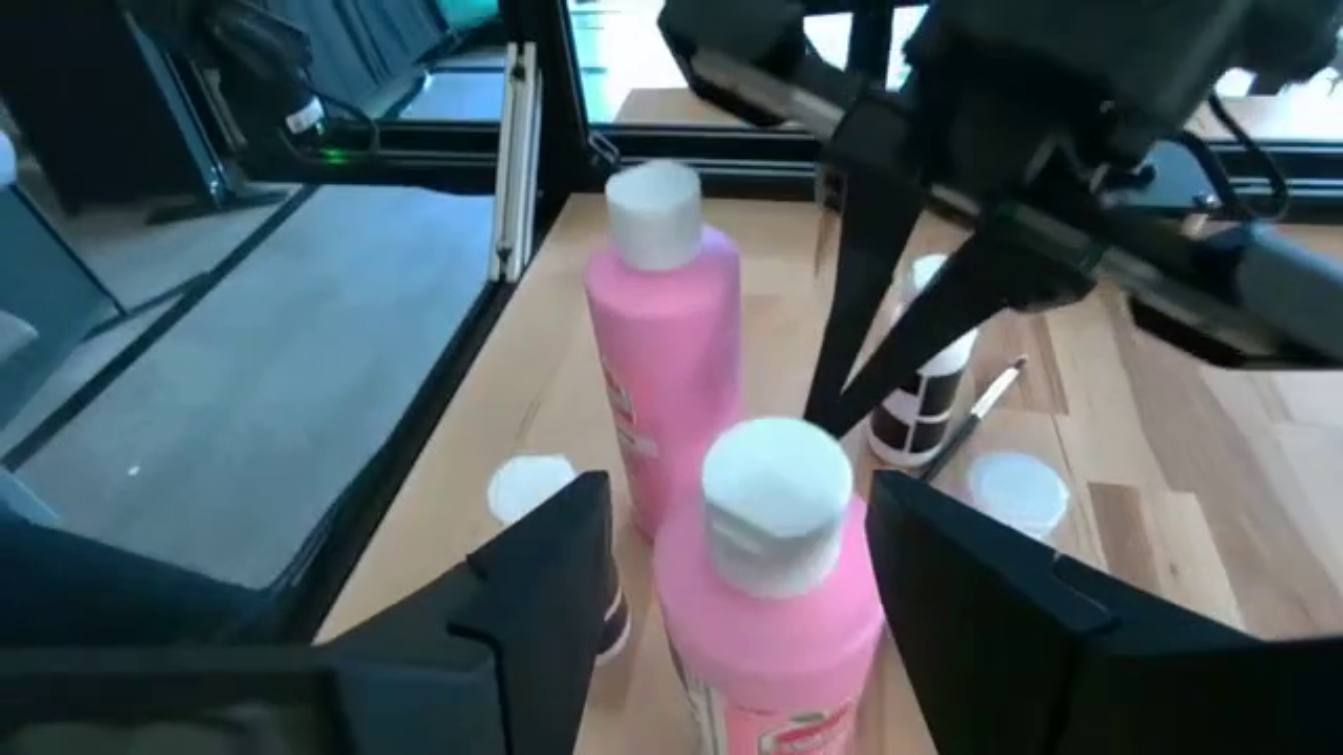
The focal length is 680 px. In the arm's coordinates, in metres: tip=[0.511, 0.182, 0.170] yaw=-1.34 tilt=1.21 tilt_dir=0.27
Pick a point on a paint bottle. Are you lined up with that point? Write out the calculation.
Paint bottle: pixel (781, 565)
Going straight down, the gripper lands at: (755, 542)
Gap right in the picture ≈ 0.005 m
Gap up in the picture ≈ 0.000 m
Picture right, in the arm's axes = (cos(yaw), sin(yaw)) = (cos(-1.34), sin(-1.34)) = (0.229, -0.973)
Picture up, in the arm's axes = (-sin(yaw), cos(yaw)) = (0.973, 0.229)
Move = gap right · picture right + gap up · picture up = 0.005 · (0.229, -0.973) + 0.000 · (0.973, 0.229) = (0.001, -0.005) m
Target = tip + move = (0.511, 0.182) + (0.001, -0.005) = (0.512, 0.177) m
Distance to move = √(0.001² + (-0.005)²) = 0.005 m
Lined up (within 0.02 m)? 0.005 < 0.02, so yes
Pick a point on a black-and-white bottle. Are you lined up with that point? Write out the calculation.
Black-and-white bottle: pixel (920, 399)
Going straight down, the gripper lands at: (755, 542)
Gap right in the picture ≈ 0.075 m
Gap up in the picture ≈ 0.137 m
Picture right, in the arm's axes = (cos(yaw), sin(yaw)) = (cos(-1.34), sin(-1.34)) = (0.229, -0.973)
Picture up, in the arm's axes = (-sin(yaw), cos(yaw)) = (0.973, 0.229)
Move = gap right · picture right + gap up · picture up = 0.075 · (0.229, -0.973) + 0.137 · (0.973, 0.229) = (0.150, -0.042) m
Target = tip + move = (0.511, 0.182) + (0.150, -0.042) = (0.661, 0.140) m
Distance to move = √(0.150² + (-0.042)²) = 0.156 m
Lined up (within 0.02 m)? 0.156 ≥ 0.02, so no
